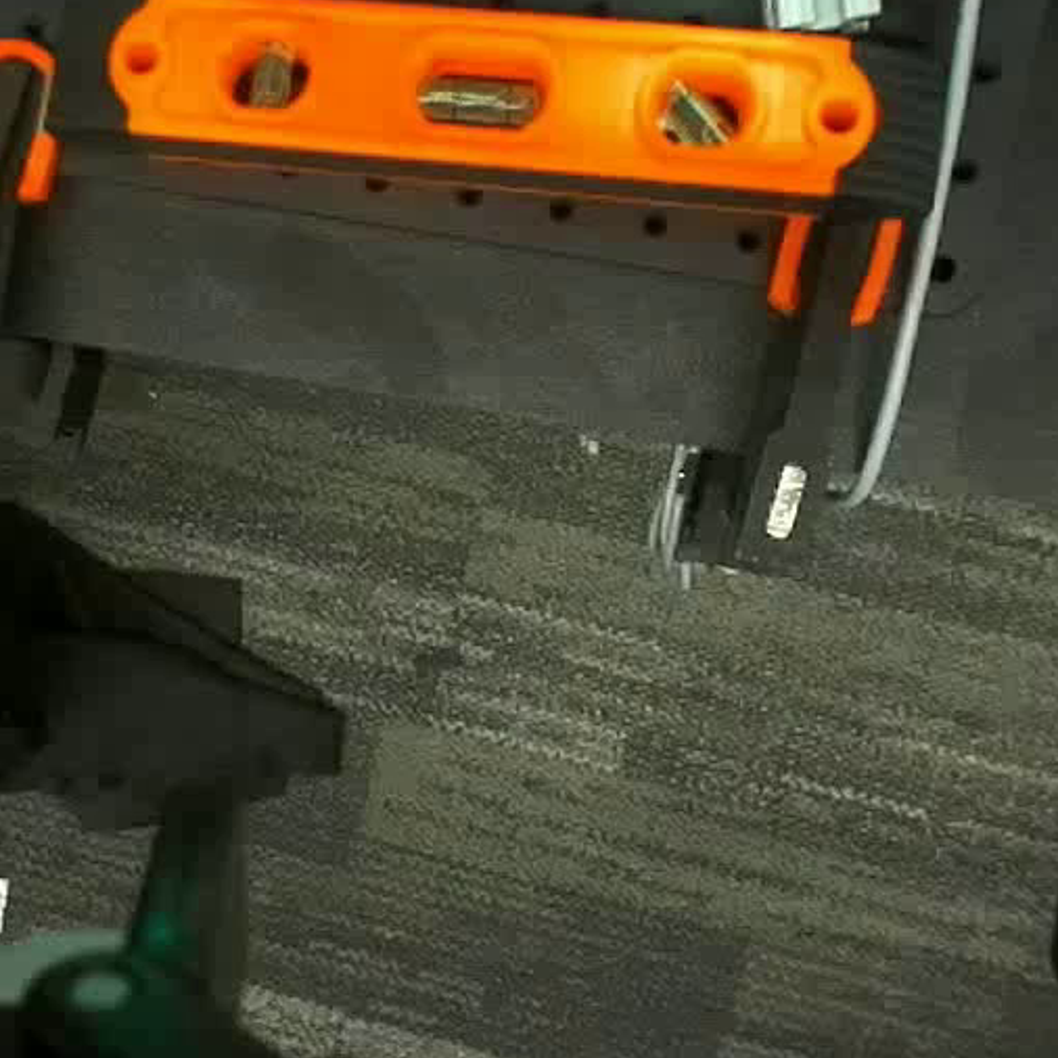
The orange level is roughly 0.041 m across.
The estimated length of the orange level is 0.198 m.
